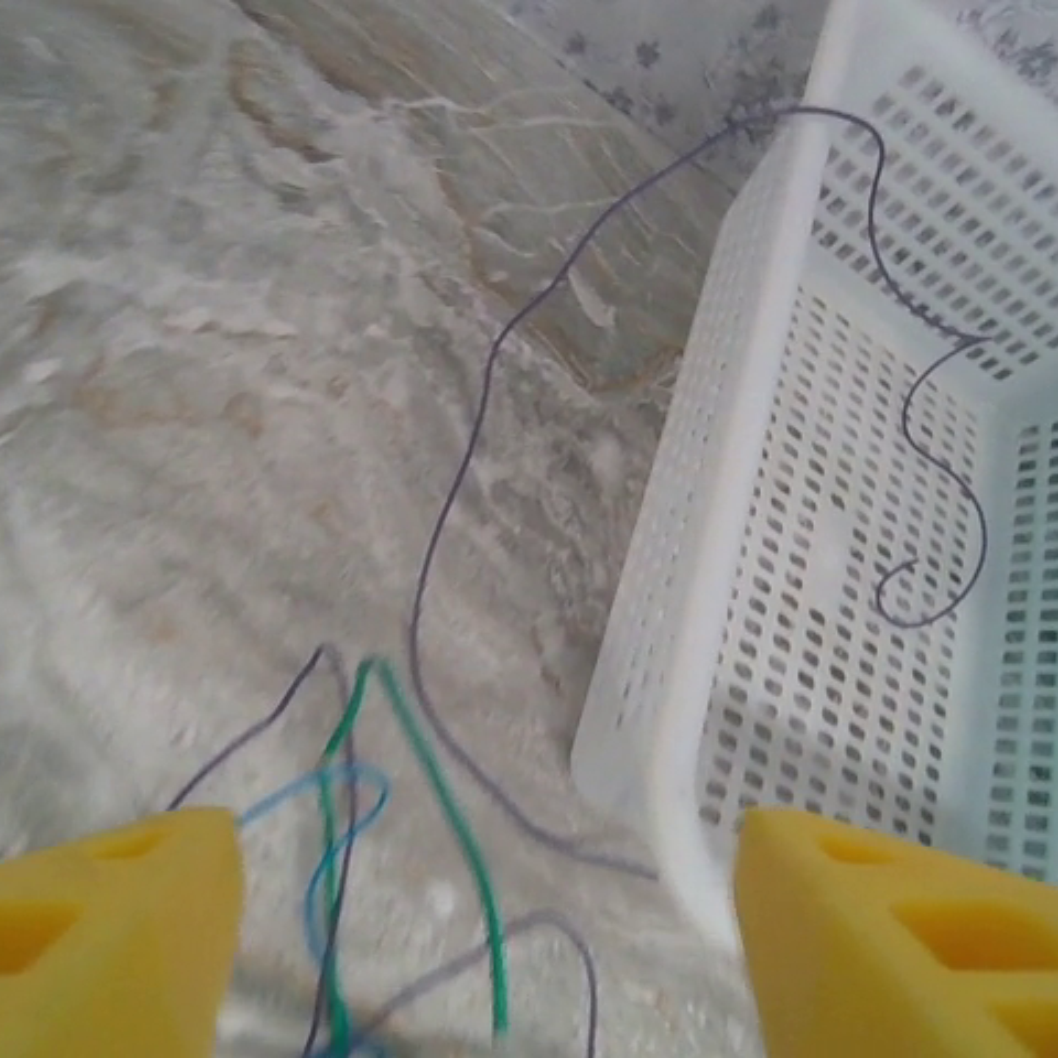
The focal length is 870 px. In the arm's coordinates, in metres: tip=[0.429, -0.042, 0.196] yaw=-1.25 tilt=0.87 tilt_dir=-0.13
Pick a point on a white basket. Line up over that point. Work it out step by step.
White basket: at (999, 732)
Where the gripper would land: (201, 825)
Offset right in the picture ≈ 0.330 m
Offset up in the picture ≈ 0.035 m
Picture right, in the arm's axes = (cos(yaw), sin(yaw)) = (cos(-1.25), sin(-1.25)) = (0.315, -0.949)
Picture up, in the arm's axes = (-sin(yaw), cos(yaw)) = (0.949, 0.315)
Move = offset right × picture right + offset up × picture up = 0.330 × (0.315, -0.949) + 0.035 × (0.949, 0.315) = (0.137, -0.302) m
Goal = tip + move = (0.429, -0.042) + (0.137, -0.302) = (0.566, -0.344) m
Distance to move = √(0.137² + (-0.302)²) = 0.332 m
Lined up to begin with (within 0.02 m)? 0.332 ≥ 0.02, so no
